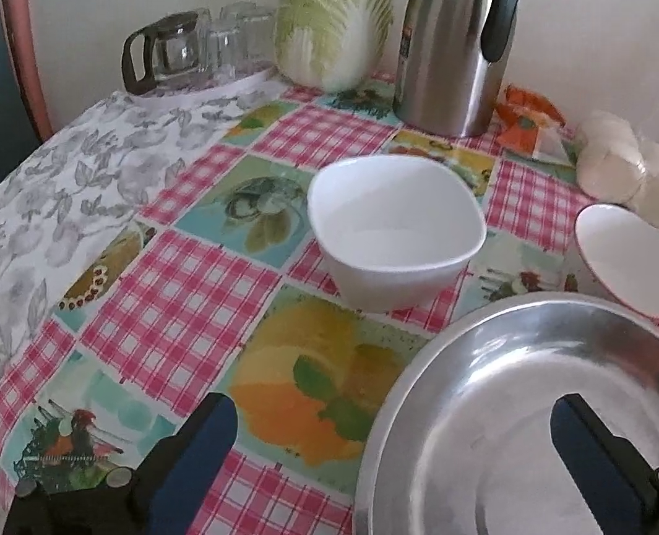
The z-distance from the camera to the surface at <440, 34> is 13 inches.
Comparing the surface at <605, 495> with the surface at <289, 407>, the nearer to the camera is the surface at <605, 495>.
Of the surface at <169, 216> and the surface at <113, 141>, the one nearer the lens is the surface at <169, 216>.
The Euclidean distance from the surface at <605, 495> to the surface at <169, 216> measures 14 inches.
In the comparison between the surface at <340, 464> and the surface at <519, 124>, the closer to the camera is the surface at <340, 464>.
